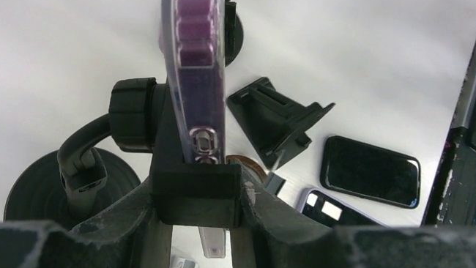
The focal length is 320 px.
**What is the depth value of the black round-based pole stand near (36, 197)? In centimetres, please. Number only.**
24.5

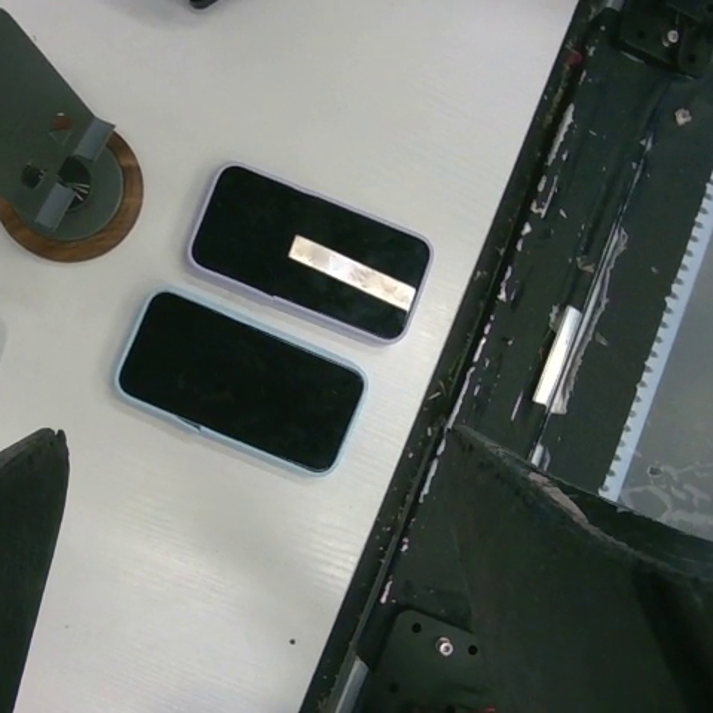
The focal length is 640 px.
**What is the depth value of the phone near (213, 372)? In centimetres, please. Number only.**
39.9

